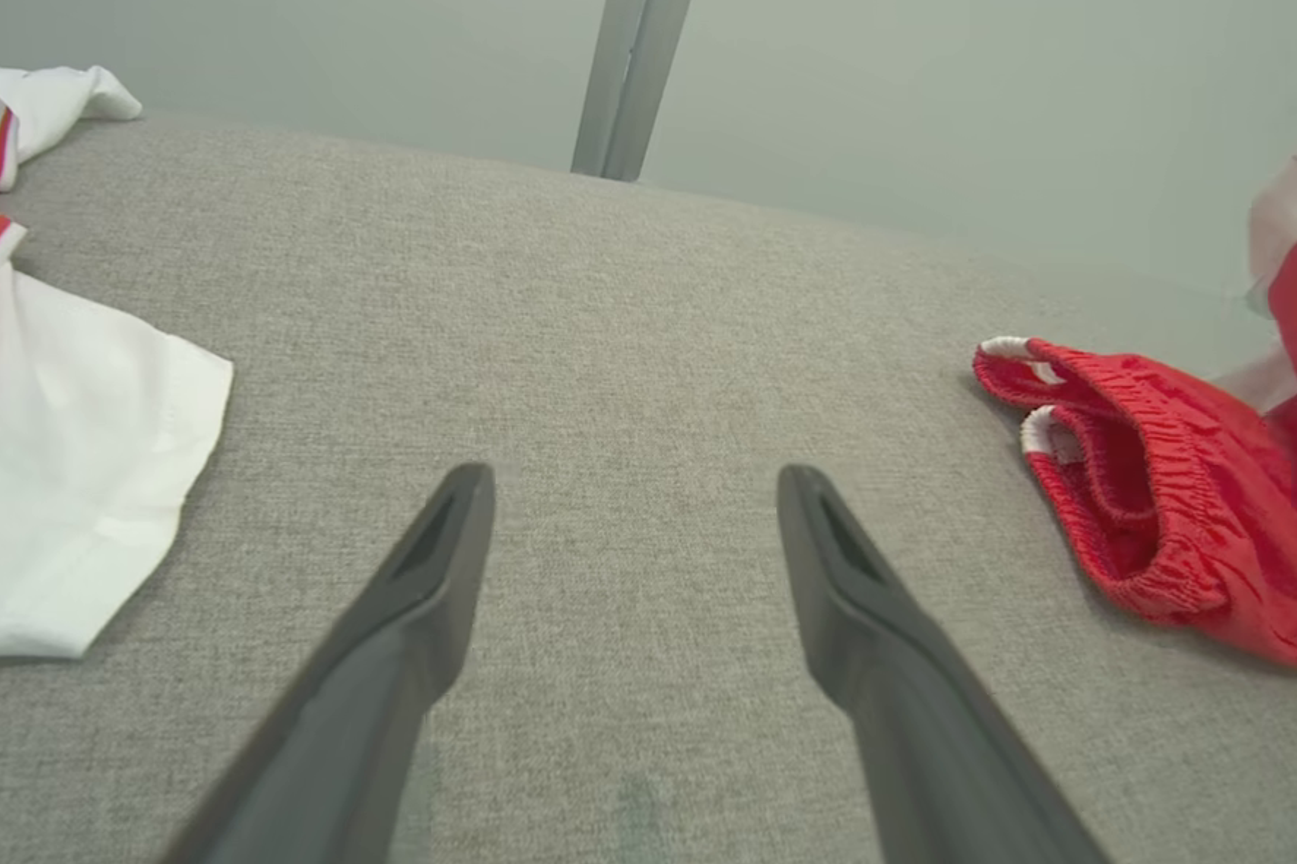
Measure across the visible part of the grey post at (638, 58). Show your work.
Physical size ~ 7.0 cm
Endpoints: (595, 50), (669, 65)
Size in the image = sqrt((669 - 595)**2 + (65 - 50)**2) = 76 px
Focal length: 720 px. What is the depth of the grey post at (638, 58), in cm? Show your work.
Depth = focal length * physical size / size in the image = 720 * 7.0 / 76 = 66.3 cm
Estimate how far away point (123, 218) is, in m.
0.249
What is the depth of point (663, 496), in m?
0.212
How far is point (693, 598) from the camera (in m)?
0.190
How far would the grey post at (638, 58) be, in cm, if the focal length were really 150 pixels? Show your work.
Depth = focal length * physical size / size in the image = 150 * 7.0 / 76 = 13.8 cm
